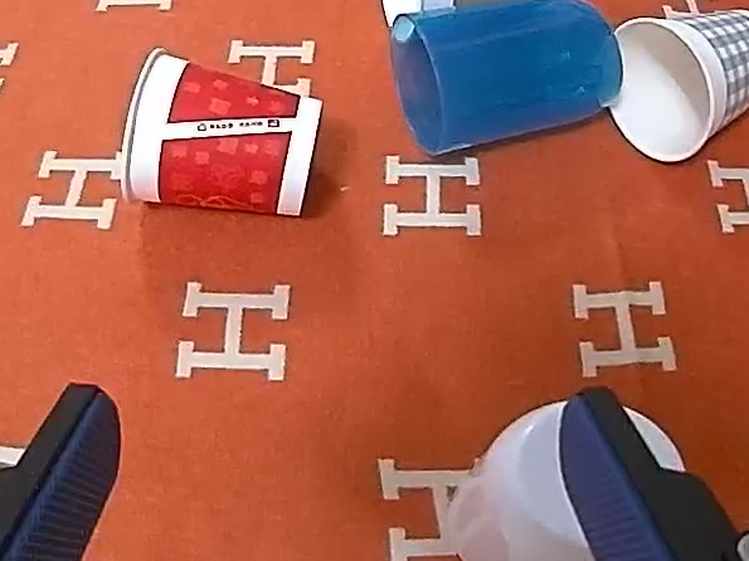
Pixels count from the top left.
With the red cup at (212, 140) as the goal, is the required motion of the blue cup at (491, 72) to the left or to the right in the image? left
Assess: is the red cup at (212, 140) too wide for a finger spread of 4.1 centimetres? yes
